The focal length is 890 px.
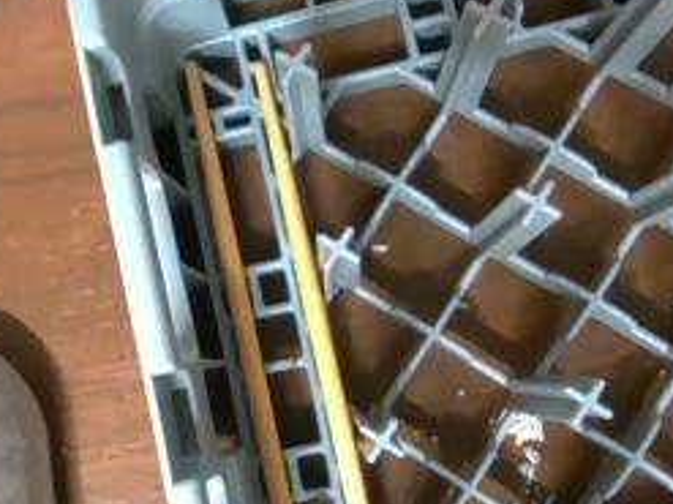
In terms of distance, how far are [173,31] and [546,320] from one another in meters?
0.166

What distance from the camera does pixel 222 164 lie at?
1.080 feet

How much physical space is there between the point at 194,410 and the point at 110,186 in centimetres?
6.7

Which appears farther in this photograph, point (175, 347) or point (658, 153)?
point (658, 153)

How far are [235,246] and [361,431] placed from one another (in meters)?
0.079

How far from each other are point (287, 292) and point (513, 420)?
8.9 centimetres

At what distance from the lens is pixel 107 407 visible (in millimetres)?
330

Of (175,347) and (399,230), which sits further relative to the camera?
(399,230)

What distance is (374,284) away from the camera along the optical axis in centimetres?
32.9

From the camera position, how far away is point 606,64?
321 millimetres

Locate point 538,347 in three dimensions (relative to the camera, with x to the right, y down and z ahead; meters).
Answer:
(0.069, 0.034, 0.328)

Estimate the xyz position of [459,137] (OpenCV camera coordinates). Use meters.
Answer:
(0.042, -0.041, 0.336)

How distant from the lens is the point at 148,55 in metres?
0.298

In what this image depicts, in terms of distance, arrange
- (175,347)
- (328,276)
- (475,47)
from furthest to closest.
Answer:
(328,276) > (475,47) > (175,347)

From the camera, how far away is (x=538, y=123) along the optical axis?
335mm

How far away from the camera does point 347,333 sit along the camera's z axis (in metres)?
0.327

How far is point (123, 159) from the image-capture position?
24.2 centimetres
